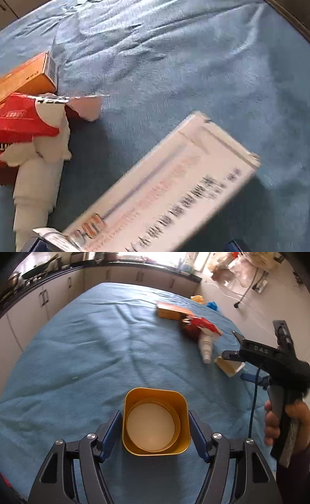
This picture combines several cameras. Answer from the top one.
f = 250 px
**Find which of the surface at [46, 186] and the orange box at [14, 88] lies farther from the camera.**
orange box at [14, 88]

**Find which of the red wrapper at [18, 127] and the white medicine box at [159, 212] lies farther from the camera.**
red wrapper

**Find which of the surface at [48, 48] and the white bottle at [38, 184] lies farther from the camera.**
surface at [48, 48]

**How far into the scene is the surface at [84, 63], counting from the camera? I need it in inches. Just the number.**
9.2

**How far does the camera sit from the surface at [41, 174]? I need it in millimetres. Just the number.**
142

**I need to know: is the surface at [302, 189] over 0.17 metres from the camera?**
No

